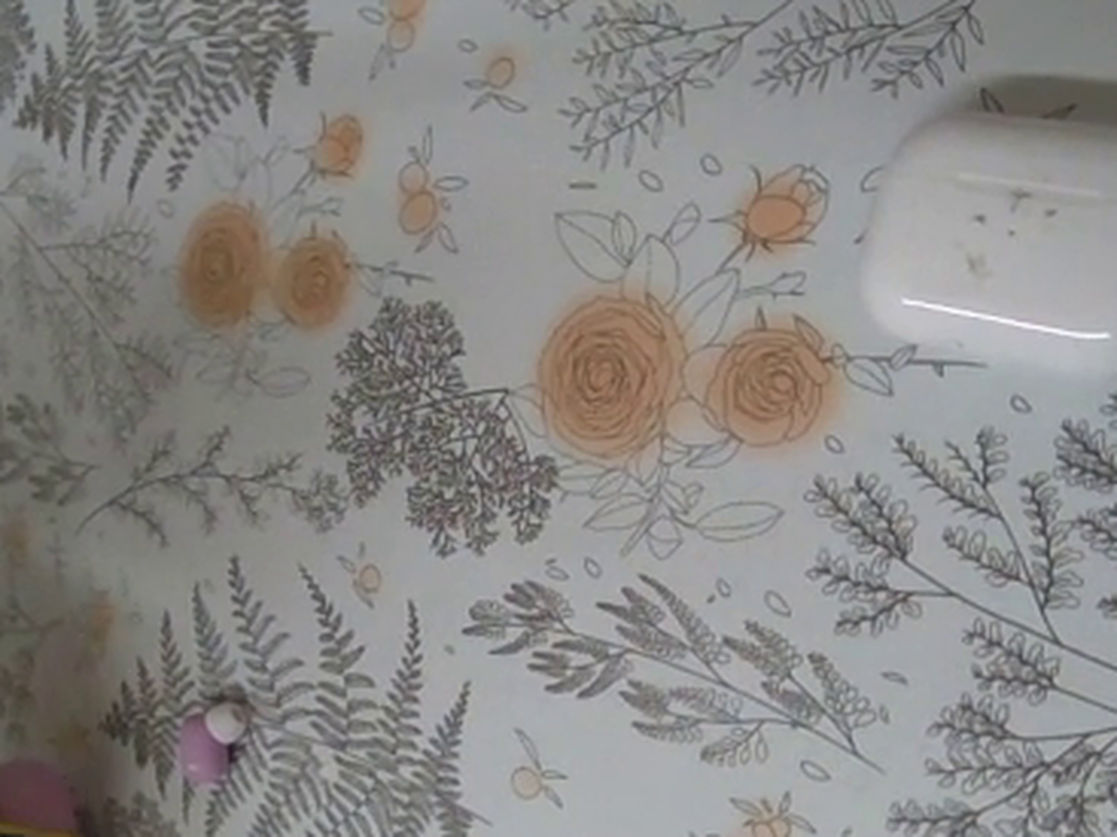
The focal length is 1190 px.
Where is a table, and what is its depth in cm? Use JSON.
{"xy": [731, 808], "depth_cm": 26.9}
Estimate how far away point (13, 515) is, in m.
0.45
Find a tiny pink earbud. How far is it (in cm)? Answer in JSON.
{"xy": [205, 747], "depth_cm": 36.4}
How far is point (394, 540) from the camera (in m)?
0.33
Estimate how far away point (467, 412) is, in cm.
31.7
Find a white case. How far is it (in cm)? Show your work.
Position in the image: (1045, 229)
Edge pixels: (1025, 365), (1059, 124)
Span in the image = √((1059 − 1025)² + (365 − 124)²) = 243 px
Physical span ≈ 4.3 cm
Depth = focal length × physical span / span in the image = 1190 × 4.3 / 243 = 21.1 cm
